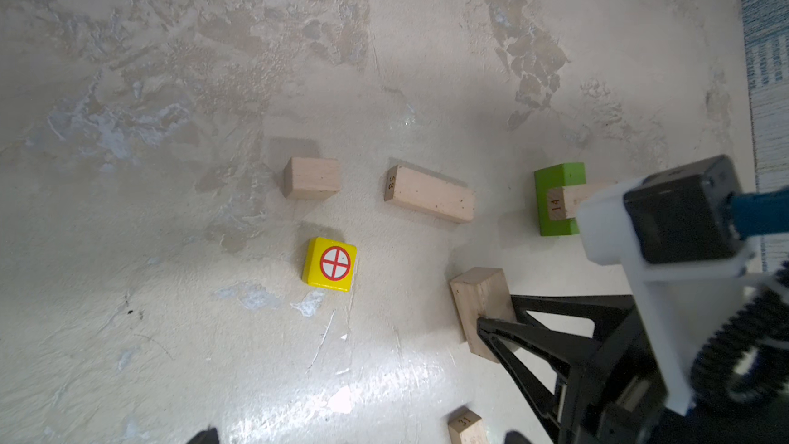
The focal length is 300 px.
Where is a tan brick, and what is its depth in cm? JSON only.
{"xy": [477, 297], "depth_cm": 22.3}
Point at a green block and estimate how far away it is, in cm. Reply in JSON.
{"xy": [554, 175], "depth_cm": 28.0}
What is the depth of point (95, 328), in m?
0.167
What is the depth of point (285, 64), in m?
0.210
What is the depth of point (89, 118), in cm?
16.8
